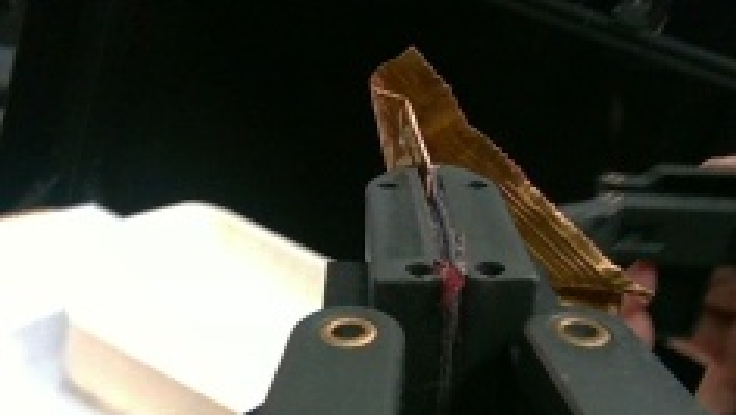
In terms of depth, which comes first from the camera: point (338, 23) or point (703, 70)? point (703, 70)
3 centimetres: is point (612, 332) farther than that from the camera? yes
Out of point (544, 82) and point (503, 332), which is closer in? point (503, 332)
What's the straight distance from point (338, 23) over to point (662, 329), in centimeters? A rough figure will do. 112
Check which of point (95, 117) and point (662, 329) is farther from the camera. point (95, 117)
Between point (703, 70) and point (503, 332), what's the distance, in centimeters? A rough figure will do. 115
